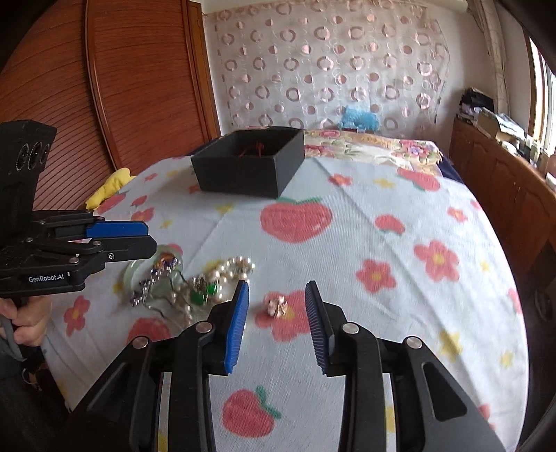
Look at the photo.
<question>Compute the depth of point (333, 285) in camera coordinates.</question>
<answer>~16.4 centimetres</answer>
<question>What's the straight distance from point (402, 89) over to point (333, 285)?</question>
<answer>~208.3 centimetres</answer>
<question>Now determine: point (142, 312) or point (402, 89), which is farther from the camera?</question>
<answer>Point (402, 89)</answer>
<question>How far is it from point (399, 286) over to point (395, 288)?</question>
<answer>~0.4 centimetres</answer>
